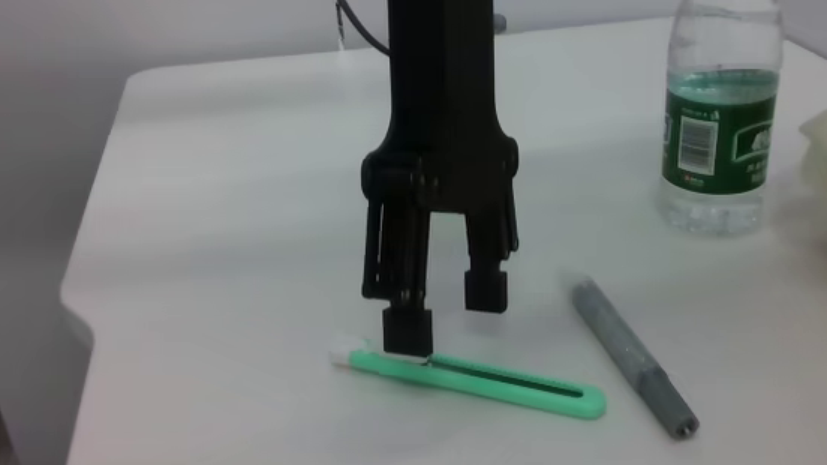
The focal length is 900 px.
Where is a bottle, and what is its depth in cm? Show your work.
Pixel: (725, 35)
Edges: (669, 64), (778, 71)
Size in pixels = √((778 - 669)² + (71 - 64)²) = 109 px
Physical size ≈ 5.7 cm
Distance from the camera = focal length × physical size / size in pixels = 900 × 5.7 / 109 = 47.1 cm
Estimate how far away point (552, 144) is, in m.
0.658
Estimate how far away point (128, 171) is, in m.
0.634
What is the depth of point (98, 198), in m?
0.600
